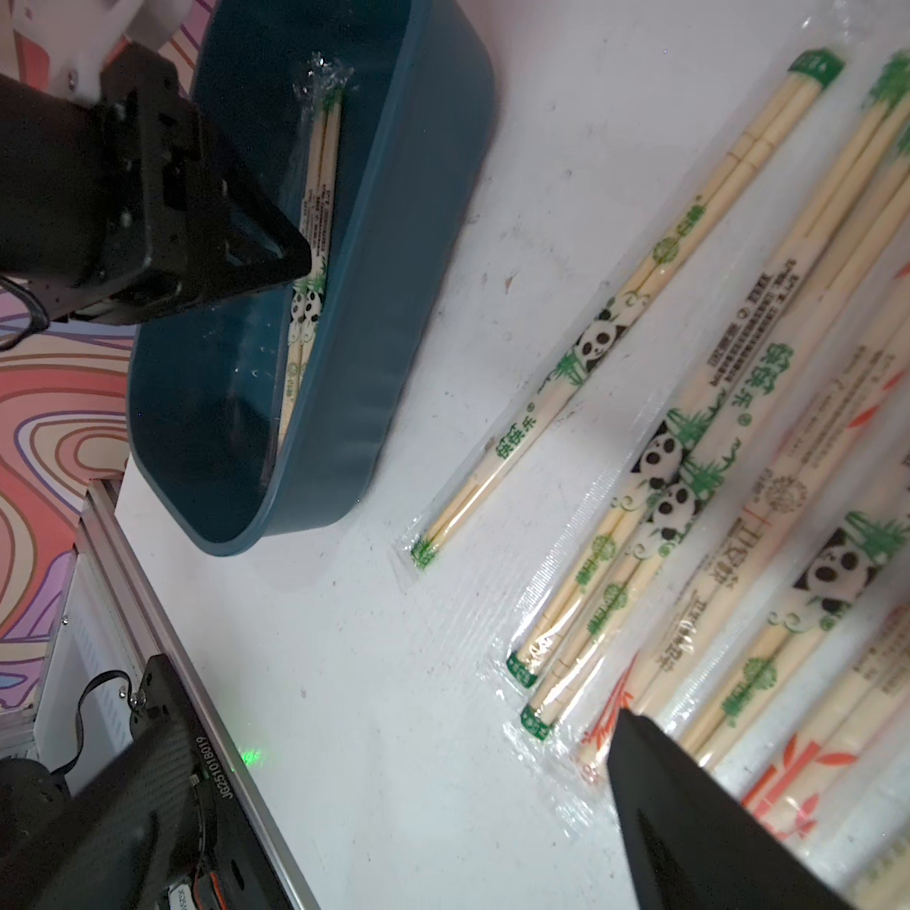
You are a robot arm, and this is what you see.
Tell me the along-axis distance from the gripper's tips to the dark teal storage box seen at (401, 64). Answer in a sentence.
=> Only counting the approach direction, the dark teal storage box seen at (401, 64) is forward of the fingertip plane by 5.9 inches.
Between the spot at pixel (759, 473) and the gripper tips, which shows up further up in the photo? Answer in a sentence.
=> The spot at pixel (759, 473) is further up in the photo.
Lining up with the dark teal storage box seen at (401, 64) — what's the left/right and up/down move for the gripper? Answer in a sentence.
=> You point straight at the dark teal storage box seen at (401, 64) after moving 0.2 inches left and 4.8 inches up.
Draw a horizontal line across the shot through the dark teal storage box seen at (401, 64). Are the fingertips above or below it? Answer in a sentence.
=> In the shot, the fingertips are below the dark teal storage box seen at (401, 64).
